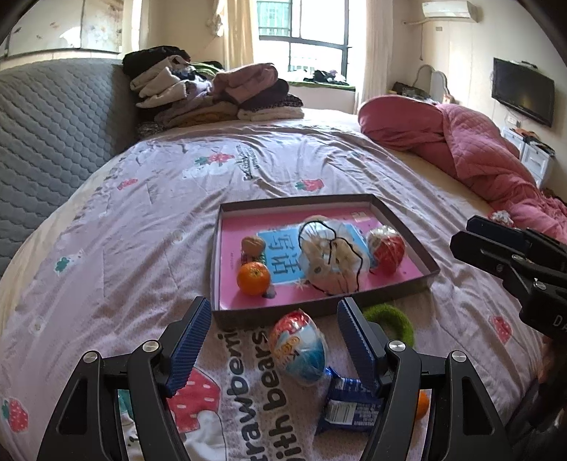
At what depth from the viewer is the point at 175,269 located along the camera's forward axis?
293 mm

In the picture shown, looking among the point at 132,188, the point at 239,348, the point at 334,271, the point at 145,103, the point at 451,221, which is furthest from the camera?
the point at 145,103

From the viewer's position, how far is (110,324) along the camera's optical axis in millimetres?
206

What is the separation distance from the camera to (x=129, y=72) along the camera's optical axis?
87.6 centimetres

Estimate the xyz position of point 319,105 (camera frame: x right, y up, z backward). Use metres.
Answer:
(0.476, 1.652, -2.643)

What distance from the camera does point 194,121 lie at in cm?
110.0

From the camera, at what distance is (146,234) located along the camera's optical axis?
0.350 m

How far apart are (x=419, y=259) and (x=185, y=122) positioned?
1.275 meters

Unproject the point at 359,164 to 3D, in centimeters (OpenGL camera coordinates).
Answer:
(22.1, 19.4, -61.7)

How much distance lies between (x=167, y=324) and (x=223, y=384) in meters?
0.103

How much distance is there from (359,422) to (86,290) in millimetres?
386

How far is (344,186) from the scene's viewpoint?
519 mm

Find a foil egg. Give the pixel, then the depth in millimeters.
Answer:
[298, 348], 166 millimeters

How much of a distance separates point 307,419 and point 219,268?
22.0 centimetres

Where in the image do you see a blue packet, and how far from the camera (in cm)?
(348, 404), 14.7 cm

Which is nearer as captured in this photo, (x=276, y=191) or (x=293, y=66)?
(x=276, y=191)

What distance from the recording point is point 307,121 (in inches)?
45.13

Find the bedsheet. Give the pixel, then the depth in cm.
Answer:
[133,217], 38.9 cm

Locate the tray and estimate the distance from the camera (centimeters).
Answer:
[401, 224], 35.4 centimeters

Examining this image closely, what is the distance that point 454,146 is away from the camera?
61.1 centimetres
